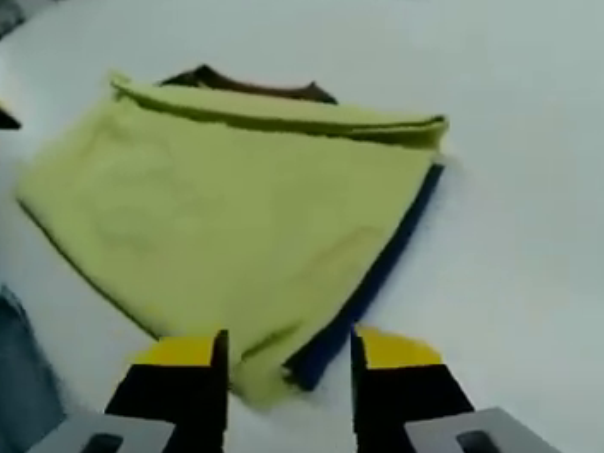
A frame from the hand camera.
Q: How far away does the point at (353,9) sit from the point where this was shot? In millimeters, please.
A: 391 mm
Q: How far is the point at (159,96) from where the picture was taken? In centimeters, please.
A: 30.6 cm
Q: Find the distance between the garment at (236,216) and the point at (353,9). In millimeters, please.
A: 332 mm
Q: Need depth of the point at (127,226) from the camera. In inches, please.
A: 9.0 in
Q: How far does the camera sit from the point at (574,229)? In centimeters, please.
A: 16.8 cm
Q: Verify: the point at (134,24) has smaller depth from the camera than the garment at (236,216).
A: no
